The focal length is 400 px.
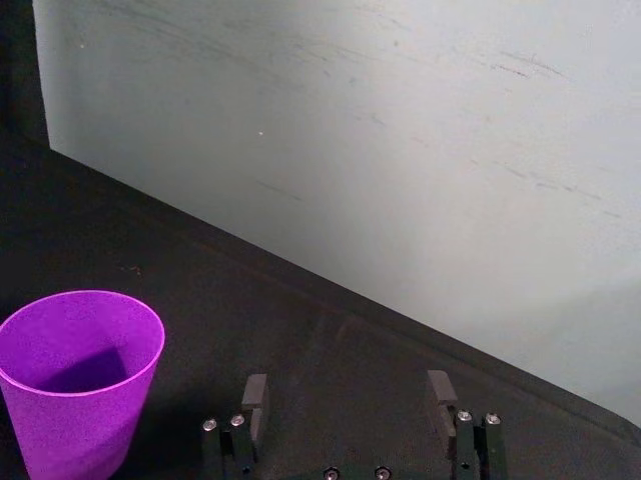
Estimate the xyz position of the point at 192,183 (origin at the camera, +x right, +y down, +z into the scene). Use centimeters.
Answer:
(-25.3, -11.4, 78.4)

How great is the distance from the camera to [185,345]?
0.291 metres

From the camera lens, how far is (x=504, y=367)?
1.226 feet

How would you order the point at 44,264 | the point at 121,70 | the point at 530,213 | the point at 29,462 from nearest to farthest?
1. the point at 29,462
2. the point at 44,264
3. the point at 530,213
4. the point at 121,70

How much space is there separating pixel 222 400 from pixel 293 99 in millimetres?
525

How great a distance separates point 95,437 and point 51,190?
333 millimetres

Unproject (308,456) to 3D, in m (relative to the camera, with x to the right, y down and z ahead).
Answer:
(-0.007, 0.136, 0.247)

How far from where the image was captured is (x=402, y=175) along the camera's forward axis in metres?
0.649

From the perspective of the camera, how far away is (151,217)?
16.64 inches

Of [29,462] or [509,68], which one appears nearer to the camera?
[29,462]

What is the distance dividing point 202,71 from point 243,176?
0.196 m

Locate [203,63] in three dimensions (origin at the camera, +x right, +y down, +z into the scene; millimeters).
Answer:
(-203, -311, 686)

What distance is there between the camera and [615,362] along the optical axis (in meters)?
0.653

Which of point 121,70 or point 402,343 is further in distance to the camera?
point 121,70

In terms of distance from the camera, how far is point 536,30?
52.3cm

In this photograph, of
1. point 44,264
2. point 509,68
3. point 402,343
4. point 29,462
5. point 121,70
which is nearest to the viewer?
point 29,462

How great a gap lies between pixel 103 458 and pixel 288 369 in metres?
0.141

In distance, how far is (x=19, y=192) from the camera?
389mm

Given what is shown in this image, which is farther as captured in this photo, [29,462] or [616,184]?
[616,184]

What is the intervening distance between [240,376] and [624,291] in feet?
2.043

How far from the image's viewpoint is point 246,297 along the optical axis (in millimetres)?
357

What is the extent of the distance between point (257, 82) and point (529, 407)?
1.974 ft

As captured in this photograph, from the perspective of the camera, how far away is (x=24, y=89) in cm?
70.1
